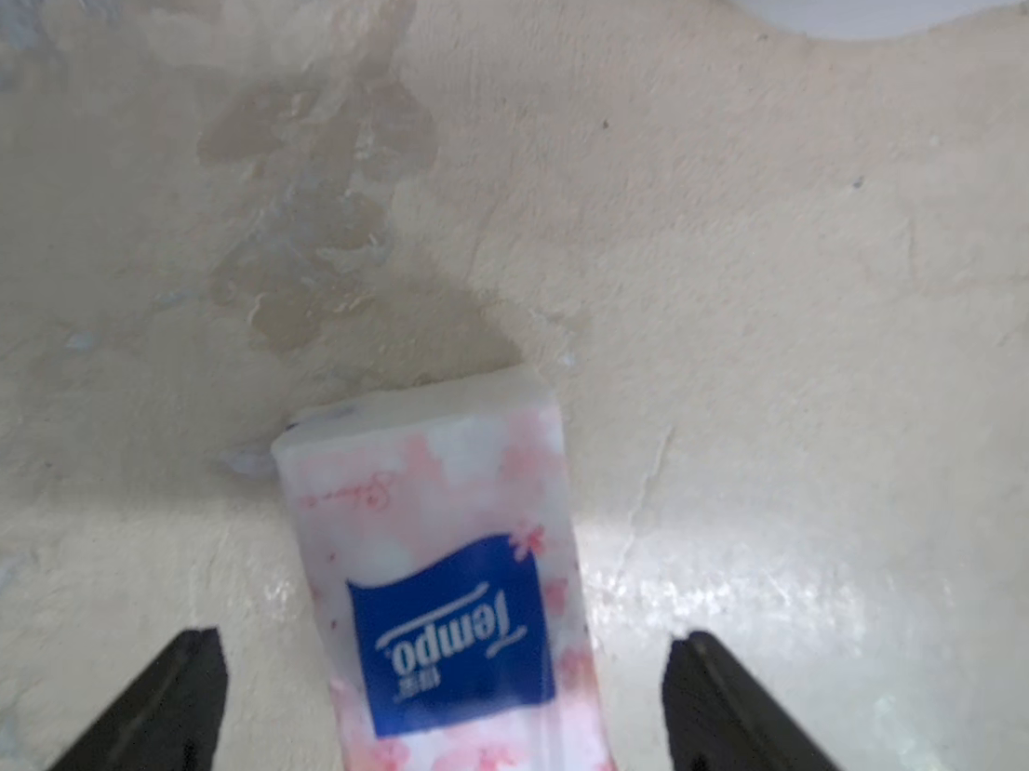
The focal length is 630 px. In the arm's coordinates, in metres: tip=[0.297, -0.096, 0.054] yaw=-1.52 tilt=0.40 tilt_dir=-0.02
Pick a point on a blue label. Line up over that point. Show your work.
Blue label: pixel (451, 629)
Going straight down, the gripper lands at: (449, 624)
Error right in the picture ≈ 0.000 m
Error up in the picture ≈ -0.001 m
Picture right, in the arm's axes = (cos(yaw), sin(yaw)) = (cos(-1.52), sin(-1.52)) = (0.051, -0.999)
Picture up, in the arm's axes = (-sin(yaw), cos(yaw)) = (0.999, 0.051)
Move = error right × picture right + error up × picture up = 0.000 × (0.051, -0.999) + (-0.001) × (0.999, 0.051) = (-0.001, 0.000) m
Target = tip + move = (0.297, -0.096) + (-0.001, 0.000) = (0.296, -0.096) m
Length of the move = √((-0.001)² + 0.000²) = 0.001 m
Lined up to begin with (within 0.02 m)? 0.001 < 0.02, so yes
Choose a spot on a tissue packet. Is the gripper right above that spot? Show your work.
Tissue packet: pixel (420, 477)
Going straight down, the gripper lands at: (449, 624)
Error right in the picture ≈ -0.005 m
Error up in the picture ≈ 0.023 m
Picture right, in the arm's axes = (cos(yaw), sin(yaw)) = (cos(-1.52), sin(-1.52)) = (0.051, -0.999)
Picture up, in the arm's axes = (-sin(yaw), cos(yaw)) = (0.999, 0.051)
Move = error right × picture right + error up × picture up = -0.005 × (0.051, -0.999) + 0.023 × (0.999, 0.051) = (0.023, 0.006) m
Target = tip + move = (0.297, -0.096) + (0.023, 0.006) = (0.320, -0.090) m
Length of the move = √(0.023² + 0.006²) = 0.024 m
Lined up (within 0.02 m)? 0.024 ≥ 0.02, so no
